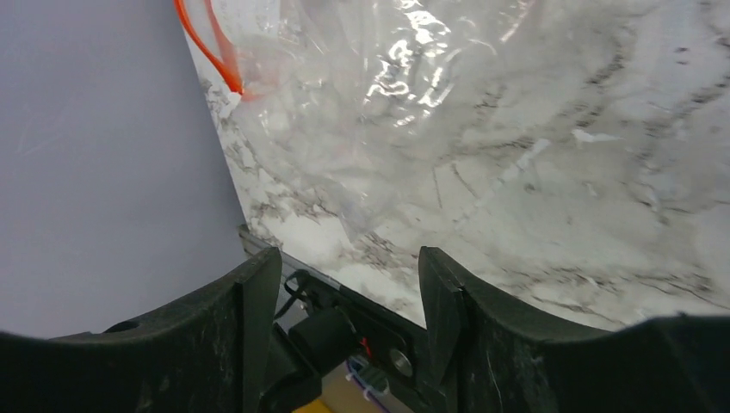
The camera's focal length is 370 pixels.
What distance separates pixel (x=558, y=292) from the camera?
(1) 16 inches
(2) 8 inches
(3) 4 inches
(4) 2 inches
2
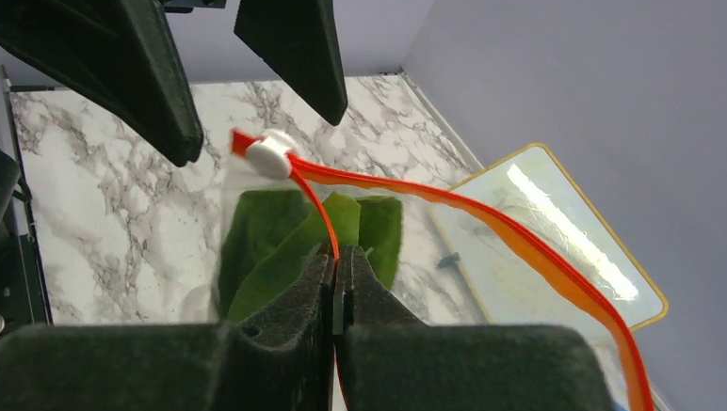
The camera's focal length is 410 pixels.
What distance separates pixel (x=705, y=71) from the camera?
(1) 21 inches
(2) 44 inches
1
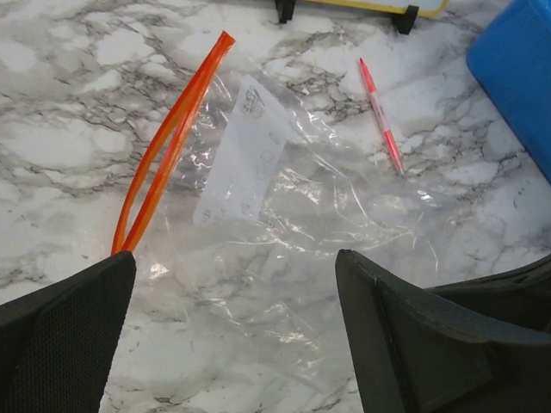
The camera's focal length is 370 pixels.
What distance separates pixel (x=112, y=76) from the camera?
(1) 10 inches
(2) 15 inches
2
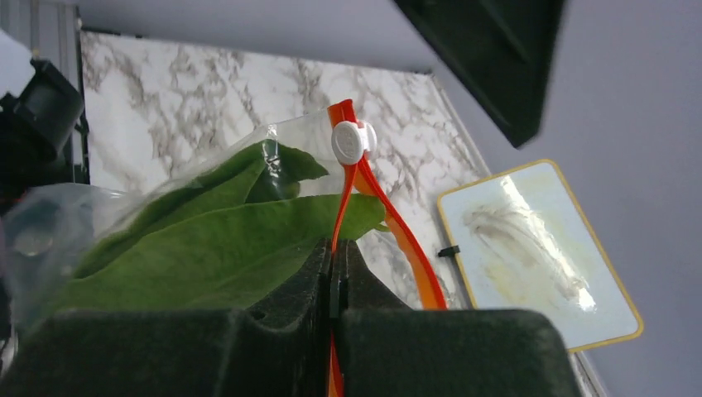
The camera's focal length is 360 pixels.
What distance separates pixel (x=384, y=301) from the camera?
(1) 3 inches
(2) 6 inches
1
